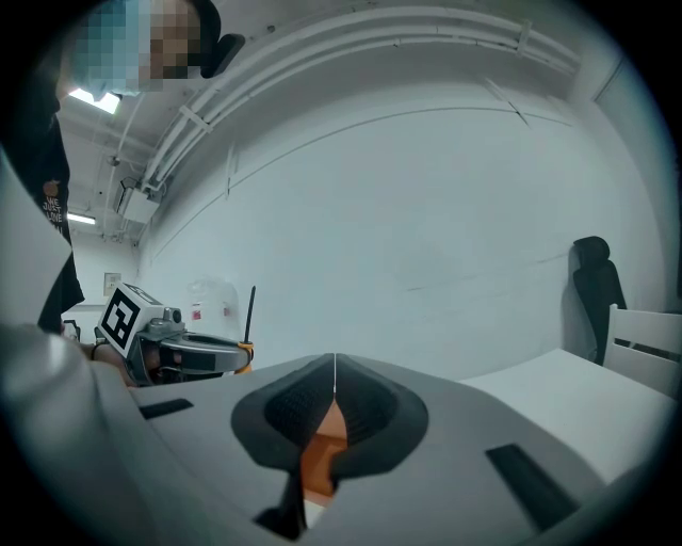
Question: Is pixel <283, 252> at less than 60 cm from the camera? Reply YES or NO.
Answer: NO

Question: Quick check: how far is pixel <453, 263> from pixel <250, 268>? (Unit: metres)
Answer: 1.144 m

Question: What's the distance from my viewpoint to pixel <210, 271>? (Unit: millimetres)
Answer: 1145 mm

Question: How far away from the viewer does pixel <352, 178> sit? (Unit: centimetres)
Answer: 80.6 cm

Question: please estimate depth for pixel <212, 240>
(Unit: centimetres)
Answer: 116.9 cm

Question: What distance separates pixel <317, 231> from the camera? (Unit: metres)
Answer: 0.844 m

